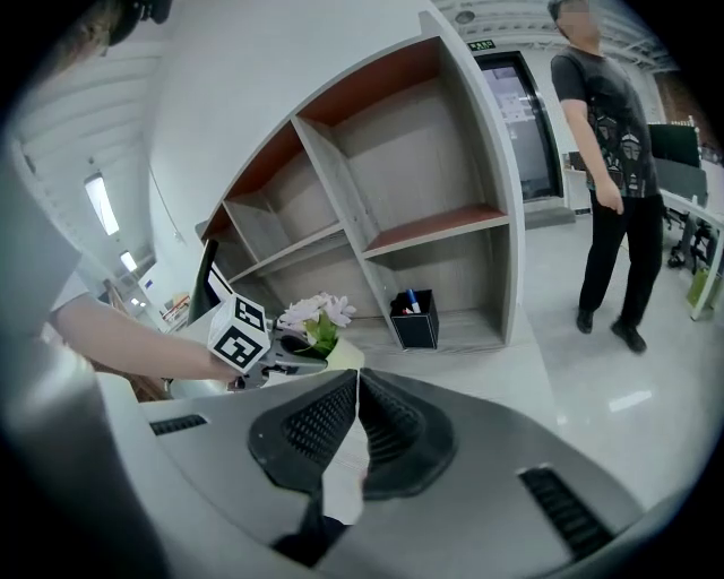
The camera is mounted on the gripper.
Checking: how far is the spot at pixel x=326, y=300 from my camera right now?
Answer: 34.4 cm
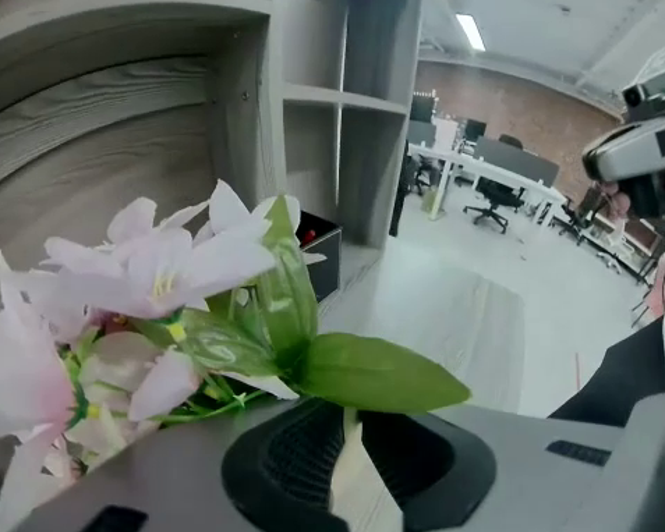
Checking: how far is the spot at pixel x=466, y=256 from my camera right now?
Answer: 166.2 cm
